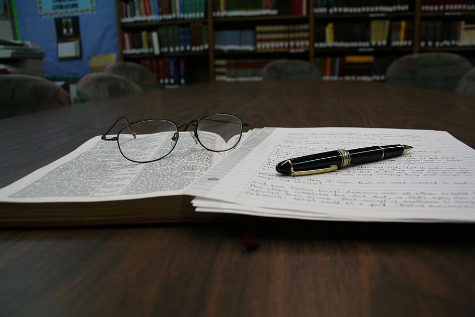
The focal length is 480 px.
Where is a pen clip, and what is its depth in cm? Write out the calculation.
Location: (315, 171)
Endpoints: (290, 174), (337, 168)
Span in the image = sqrt((337 - 290)**2 + (174 - 168)**2) = 47 px
Real span ~ 3.6 cm
Distance from the camera = focal length * real span / span in the image = 480 * 3.6 / 47 = 36.8 cm
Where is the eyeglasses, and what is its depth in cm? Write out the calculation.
Location: (167, 136)
Endpoints: (103, 139), (248, 126)
Span in the image = sqrt((248 - 103)**2 + (139 - 126)**2) = 146 px
Real span ~ 14.1 cm
Distance from the camera = focal length * real span / span in the image = 480 * 14.1 / 146 = 46.4 cm
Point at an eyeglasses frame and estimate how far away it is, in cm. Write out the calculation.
Location: (177, 132)
Endpoints: (101, 137), (249, 125)
Span in the image = sqrt((249 - 101)**2 + (137 - 125)**2) = 148 px
Real span ~ 14.4 cm
Distance from the camera = focal length * real span / span in the image = 480 * 14.4 / 148 = 46.7 cm
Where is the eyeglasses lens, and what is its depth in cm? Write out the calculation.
Location: (147, 140)
Endpoints: (118, 146), (177, 133)
Span in the image = sqrt((177 - 118)**2 + (146 - 133)**2) = 60 px
Real span ~ 5.8 cm
Distance from the camera = focal length * real span / span in the image = 480 * 5.8 / 60 = 46.4 cm
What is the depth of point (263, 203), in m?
0.313
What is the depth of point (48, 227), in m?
0.325
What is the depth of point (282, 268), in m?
0.280
